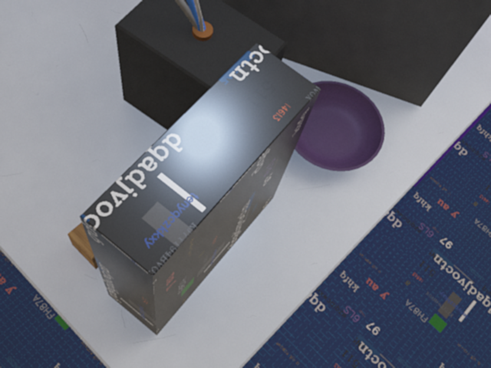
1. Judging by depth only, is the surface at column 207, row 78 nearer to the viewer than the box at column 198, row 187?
no
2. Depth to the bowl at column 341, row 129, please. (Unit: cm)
about 62.3 cm
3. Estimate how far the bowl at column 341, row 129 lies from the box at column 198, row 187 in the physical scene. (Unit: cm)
about 29.9 cm
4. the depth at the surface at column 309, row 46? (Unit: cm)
about 62.5 cm
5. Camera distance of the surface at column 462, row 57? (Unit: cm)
about 69.0 cm
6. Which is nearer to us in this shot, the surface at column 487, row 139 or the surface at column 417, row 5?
the surface at column 417, row 5
